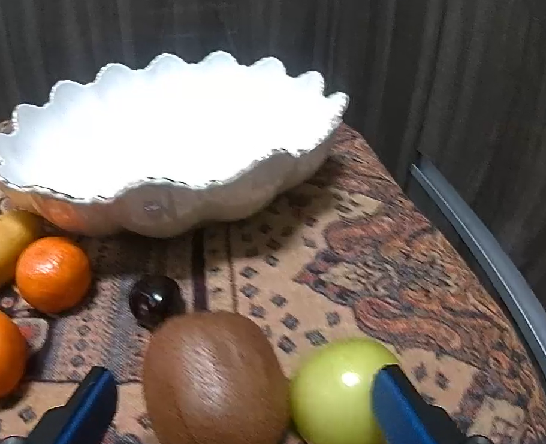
<question>How far off is the point at (346, 242) from the point at (5, 277)? In metres, please.</question>
<answer>0.222 m</answer>
<question>The point at (200, 1) vs the point at (212, 237), which is nearer the lens?</question>
<answer>the point at (212, 237)</answer>
<question>Estimate the distance from the camera to the point at (346, 242). In metres, please.</question>
<answer>0.239 m</answer>
